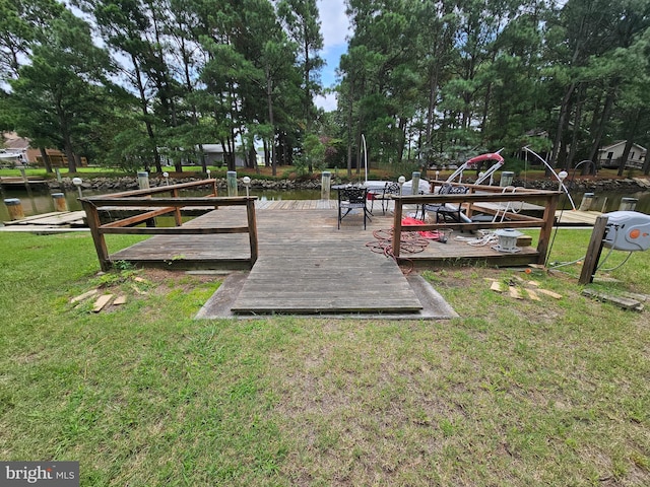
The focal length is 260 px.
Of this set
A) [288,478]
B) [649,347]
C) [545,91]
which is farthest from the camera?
[545,91]

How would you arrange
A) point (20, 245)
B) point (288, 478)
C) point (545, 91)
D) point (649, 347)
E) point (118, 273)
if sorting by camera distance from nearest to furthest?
point (288, 478)
point (649, 347)
point (118, 273)
point (20, 245)
point (545, 91)

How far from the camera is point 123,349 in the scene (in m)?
2.05

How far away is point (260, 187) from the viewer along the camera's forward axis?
18.1 meters

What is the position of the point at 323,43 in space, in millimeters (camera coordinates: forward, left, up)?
(18688, 108, 14277)

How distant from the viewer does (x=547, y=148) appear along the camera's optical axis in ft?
53.2

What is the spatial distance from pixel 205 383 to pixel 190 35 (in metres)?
22.3

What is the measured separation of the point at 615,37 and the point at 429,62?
11.3 metres

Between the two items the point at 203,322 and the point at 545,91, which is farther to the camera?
the point at 545,91

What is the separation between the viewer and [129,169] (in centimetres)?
1881

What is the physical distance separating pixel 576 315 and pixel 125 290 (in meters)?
4.69

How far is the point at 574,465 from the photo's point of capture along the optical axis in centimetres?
126

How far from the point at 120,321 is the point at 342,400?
7.06 feet

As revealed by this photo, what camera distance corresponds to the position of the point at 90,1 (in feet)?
49.6

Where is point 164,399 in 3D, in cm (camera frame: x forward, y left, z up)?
(163, 100, -97)

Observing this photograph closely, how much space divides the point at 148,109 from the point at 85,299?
21.8 metres

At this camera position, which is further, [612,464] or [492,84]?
[492,84]

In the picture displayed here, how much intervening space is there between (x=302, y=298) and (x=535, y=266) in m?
3.34

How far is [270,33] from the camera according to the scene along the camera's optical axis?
15922 millimetres

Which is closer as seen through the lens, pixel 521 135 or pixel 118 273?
pixel 118 273

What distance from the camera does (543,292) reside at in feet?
9.59

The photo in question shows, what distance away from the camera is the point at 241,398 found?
5.36 ft

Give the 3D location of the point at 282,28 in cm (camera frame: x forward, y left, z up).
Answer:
(1673, 269, 1369)
